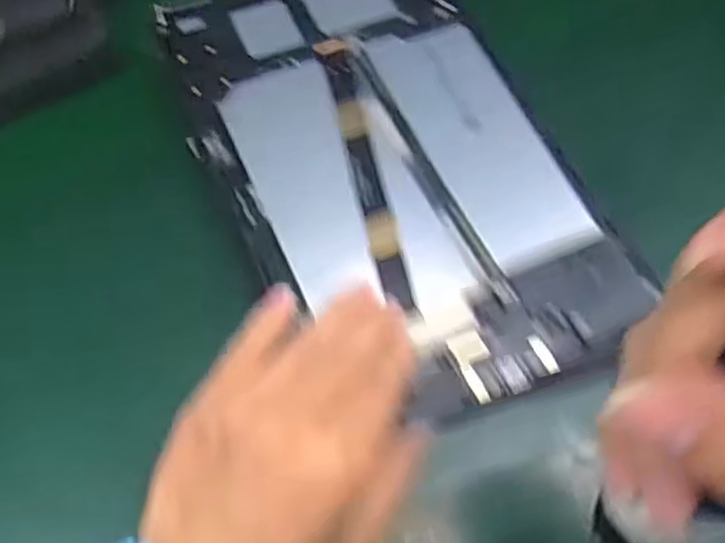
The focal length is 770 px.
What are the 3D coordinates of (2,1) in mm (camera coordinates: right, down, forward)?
(-183, -137, 391)

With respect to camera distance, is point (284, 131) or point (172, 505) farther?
point (284, 131)

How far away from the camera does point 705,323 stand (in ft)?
0.55

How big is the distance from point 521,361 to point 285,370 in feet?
0.32

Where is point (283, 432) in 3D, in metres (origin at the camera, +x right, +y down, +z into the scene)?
(-0.024, 0.050, 0.241)

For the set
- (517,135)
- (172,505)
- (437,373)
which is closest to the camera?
(172,505)

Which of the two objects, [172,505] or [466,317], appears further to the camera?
[466,317]

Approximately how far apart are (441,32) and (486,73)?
3.2 centimetres

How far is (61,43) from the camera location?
1.267ft

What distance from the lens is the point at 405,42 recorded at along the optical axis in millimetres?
377

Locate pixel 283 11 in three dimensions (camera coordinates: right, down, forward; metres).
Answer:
(-0.040, -0.132, 0.387)

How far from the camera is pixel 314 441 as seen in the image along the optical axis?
242 mm

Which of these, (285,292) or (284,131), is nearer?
(285,292)

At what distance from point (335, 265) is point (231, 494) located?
0.12m

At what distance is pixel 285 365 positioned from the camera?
0.27 meters

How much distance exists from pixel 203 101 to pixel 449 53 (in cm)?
12.1

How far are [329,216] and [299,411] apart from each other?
4.49 inches

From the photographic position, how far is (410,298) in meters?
0.32

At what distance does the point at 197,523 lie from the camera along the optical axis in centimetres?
24.4

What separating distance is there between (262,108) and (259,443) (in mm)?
178

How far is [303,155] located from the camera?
1.150 ft

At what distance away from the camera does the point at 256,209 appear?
0.34 m

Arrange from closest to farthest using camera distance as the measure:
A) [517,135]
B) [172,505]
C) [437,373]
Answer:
[172,505] < [437,373] < [517,135]
